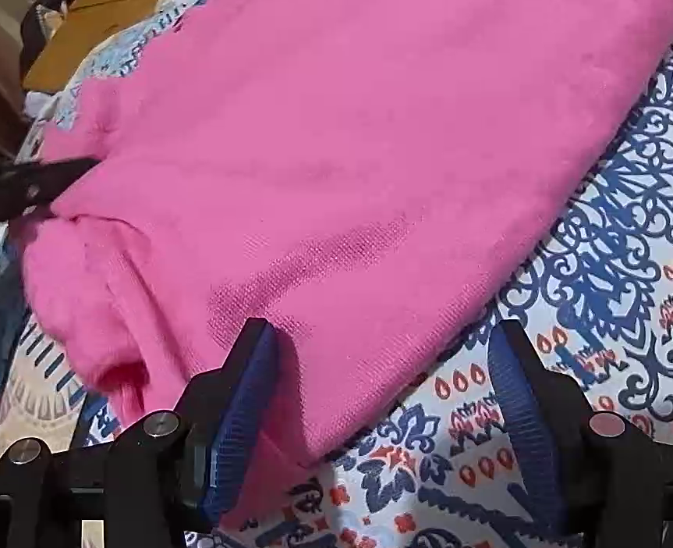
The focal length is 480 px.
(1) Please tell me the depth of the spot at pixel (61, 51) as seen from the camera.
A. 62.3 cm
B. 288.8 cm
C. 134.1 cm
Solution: A.
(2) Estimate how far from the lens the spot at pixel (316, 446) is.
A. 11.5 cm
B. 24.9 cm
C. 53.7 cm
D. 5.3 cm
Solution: A.
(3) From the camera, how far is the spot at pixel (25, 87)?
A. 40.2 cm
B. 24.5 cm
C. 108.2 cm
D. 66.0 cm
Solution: D.
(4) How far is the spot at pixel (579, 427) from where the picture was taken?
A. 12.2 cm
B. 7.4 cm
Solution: B.
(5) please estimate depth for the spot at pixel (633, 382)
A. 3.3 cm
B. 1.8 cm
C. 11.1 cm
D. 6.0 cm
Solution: C.
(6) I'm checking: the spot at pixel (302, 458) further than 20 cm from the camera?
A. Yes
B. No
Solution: B.
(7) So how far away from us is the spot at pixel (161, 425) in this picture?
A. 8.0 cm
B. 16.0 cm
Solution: A.
